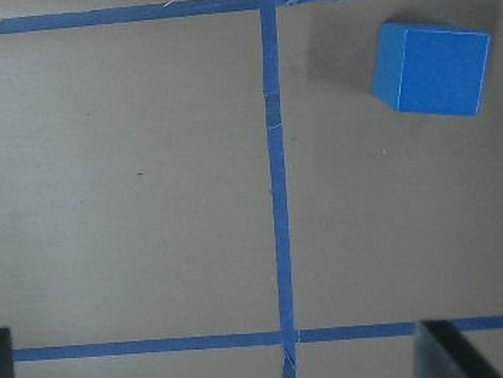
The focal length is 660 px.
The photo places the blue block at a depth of 380 mm.
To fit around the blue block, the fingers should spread 64 mm.
